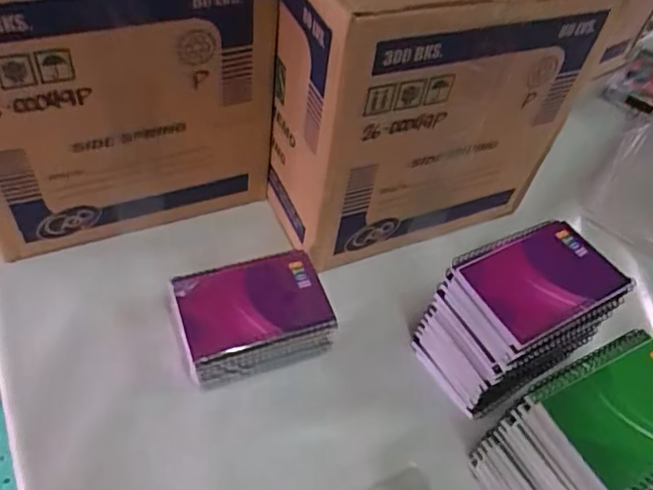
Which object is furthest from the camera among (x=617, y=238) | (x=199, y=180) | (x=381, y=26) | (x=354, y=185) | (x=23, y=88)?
(x=617, y=238)

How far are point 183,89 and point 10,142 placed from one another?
0.473ft

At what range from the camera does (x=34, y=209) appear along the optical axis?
1.755 feet

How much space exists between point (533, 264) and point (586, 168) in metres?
0.305

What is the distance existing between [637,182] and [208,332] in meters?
0.524

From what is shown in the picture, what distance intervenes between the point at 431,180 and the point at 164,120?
0.252 meters

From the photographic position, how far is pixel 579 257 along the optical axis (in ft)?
1.630

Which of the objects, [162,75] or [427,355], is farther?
[427,355]

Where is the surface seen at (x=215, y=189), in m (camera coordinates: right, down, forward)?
(-0.116, -0.058, 0.610)

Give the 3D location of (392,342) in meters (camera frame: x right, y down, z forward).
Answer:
(0.064, 0.094, 0.563)

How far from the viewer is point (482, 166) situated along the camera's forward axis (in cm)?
57.6

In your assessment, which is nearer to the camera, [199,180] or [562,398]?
[562,398]

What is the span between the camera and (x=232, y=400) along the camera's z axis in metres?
0.514

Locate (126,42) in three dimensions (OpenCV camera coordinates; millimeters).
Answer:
(-150, -152, 440)

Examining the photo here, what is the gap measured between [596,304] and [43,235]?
1.640ft

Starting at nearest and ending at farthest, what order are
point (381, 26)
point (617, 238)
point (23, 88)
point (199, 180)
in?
point (381, 26) → point (23, 88) → point (199, 180) → point (617, 238)

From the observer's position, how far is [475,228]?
657 mm

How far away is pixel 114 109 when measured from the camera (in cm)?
48.4

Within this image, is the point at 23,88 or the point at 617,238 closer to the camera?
the point at 23,88

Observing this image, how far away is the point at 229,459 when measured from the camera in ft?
1.606

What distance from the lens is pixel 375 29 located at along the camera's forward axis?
0.395 m

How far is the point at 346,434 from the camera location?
50.4 cm

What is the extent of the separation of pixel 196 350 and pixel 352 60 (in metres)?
0.265
